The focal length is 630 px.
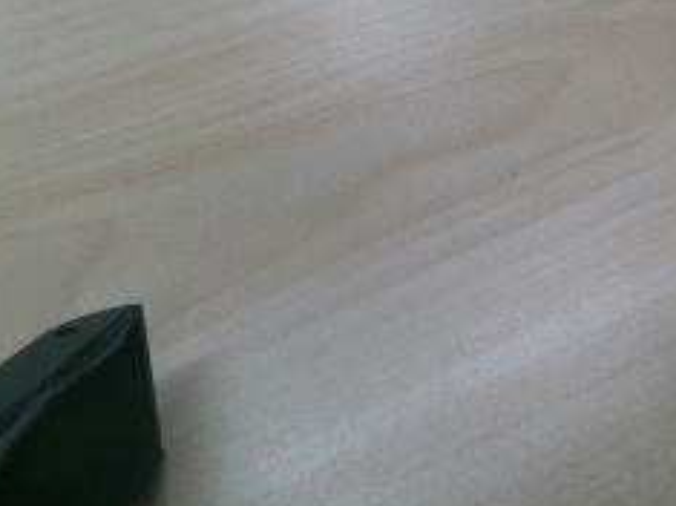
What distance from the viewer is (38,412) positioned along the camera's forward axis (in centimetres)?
6.6

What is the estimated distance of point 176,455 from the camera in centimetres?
9.9

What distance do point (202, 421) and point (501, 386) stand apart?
0.05 m

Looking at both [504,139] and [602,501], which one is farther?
[504,139]

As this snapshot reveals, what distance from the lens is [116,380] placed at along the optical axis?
0.257 feet

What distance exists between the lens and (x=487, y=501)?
91 millimetres

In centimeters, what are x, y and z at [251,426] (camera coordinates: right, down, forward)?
(-1.4, 2.8, 10.0)

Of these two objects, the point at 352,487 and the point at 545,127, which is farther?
the point at 545,127

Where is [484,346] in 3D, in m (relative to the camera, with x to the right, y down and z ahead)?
(0.025, 0.016, 0.103)

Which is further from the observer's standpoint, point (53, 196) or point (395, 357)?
point (53, 196)

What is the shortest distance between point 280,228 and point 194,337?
1.00 inches

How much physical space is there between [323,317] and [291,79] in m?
0.06

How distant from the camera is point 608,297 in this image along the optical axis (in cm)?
10.6

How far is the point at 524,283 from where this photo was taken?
109 mm

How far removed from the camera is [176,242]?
0.389ft

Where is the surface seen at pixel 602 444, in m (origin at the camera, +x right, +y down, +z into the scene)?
(0.042, 0.030, 0.093)

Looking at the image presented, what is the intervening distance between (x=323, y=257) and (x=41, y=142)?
0.07m

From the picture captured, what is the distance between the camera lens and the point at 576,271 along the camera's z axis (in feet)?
0.36

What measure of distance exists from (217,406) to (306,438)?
0.02 m

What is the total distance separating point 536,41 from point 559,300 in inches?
2.51

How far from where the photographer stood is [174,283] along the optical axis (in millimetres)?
114
